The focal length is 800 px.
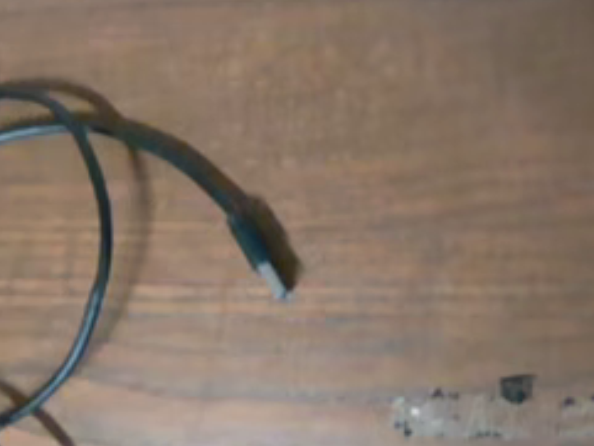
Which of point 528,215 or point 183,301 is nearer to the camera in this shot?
point 528,215

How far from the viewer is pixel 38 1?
32.8 cm

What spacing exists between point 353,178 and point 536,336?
8.3cm

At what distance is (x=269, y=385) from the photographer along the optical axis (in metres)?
0.288

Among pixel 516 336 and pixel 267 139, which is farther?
pixel 267 139

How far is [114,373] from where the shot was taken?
30.2cm

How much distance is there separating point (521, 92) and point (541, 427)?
11.3 centimetres

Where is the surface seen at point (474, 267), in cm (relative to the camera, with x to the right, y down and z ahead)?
(6.0, 1.6, 27.8)

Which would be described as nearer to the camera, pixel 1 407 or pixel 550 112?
pixel 550 112

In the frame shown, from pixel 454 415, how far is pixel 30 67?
21.4cm

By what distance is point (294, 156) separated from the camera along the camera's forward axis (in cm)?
29.7

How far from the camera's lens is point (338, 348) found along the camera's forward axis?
0.285 metres

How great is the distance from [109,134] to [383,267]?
11.9 cm

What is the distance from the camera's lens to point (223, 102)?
30.5cm

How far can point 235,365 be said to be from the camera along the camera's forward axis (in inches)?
11.49

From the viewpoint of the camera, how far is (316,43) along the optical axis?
300 millimetres

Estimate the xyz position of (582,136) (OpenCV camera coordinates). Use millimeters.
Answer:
(94, -28, 276)

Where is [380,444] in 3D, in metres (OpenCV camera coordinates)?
(0.029, 0.078, 0.277)

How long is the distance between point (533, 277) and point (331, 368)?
0.075m

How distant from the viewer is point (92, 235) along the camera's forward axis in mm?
311

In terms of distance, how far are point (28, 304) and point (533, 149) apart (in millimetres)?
199
